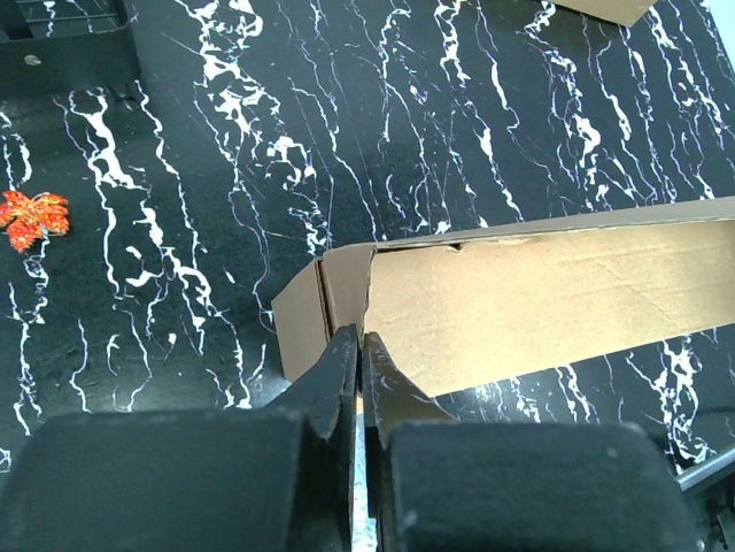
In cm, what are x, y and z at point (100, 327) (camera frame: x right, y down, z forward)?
(-18.5, 3.2, 30.6)

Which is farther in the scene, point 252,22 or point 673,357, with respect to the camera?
point 673,357

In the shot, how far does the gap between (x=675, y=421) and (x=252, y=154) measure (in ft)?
1.532

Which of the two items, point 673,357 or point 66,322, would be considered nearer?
point 66,322

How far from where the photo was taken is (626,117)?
48.3 cm

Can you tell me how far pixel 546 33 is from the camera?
0.470 metres

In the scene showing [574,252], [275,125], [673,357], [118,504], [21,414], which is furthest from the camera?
[673,357]

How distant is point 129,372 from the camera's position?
0.306 m

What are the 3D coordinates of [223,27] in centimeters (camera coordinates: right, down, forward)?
(-12.1, -21.0, 36.8)

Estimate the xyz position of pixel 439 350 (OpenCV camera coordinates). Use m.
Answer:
(0.026, 0.026, 0.169)

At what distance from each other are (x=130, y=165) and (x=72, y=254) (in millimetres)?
76

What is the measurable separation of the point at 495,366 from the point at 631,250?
9.0 centimetres

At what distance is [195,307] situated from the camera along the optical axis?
0.326m

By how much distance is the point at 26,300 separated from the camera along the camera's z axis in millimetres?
296

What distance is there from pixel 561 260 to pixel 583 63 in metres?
0.392

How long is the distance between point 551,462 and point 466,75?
46.0cm

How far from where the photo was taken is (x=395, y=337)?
0.165 m

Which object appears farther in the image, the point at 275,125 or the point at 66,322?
the point at 275,125

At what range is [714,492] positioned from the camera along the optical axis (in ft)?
1.371

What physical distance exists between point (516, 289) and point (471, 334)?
2.8cm

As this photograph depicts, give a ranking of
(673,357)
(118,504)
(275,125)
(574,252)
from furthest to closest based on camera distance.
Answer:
(673,357)
(275,125)
(574,252)
(118,504)

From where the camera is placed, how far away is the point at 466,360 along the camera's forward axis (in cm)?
17.3

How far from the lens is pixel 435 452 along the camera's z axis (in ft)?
0.100
